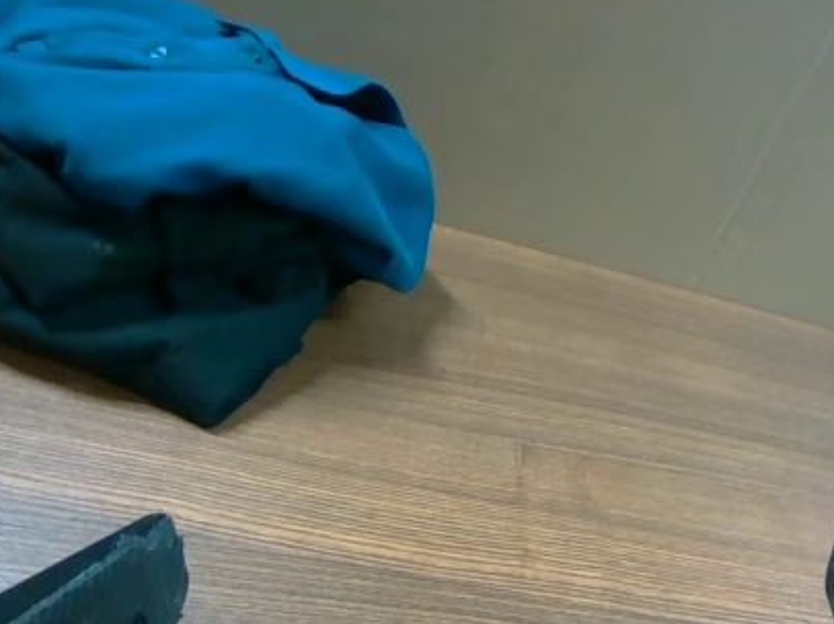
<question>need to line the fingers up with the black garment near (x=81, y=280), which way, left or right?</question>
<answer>left</answer>
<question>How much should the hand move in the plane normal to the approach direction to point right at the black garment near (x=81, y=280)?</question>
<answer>19.7 centimeters left, 4.7 centimeters down</answer>
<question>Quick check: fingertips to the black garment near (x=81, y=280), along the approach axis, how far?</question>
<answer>20.7 centimeters</answer>
